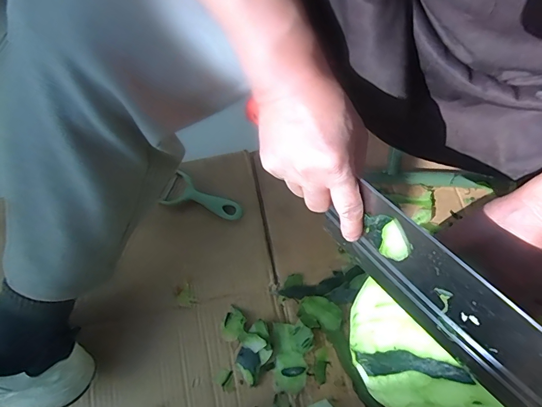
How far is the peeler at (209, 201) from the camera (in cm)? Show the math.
Endpoints: (170, 181), (238, 219)
Physical size ≈ 12.0 cm
Size in pixels = √((238 - 170)² + (219 - 181)²) = 78 px
Focal length ≈ 380 px
Distance = focal length · physical size / size in pixels = 380 · 12.0 / 78 = 58.5 cm
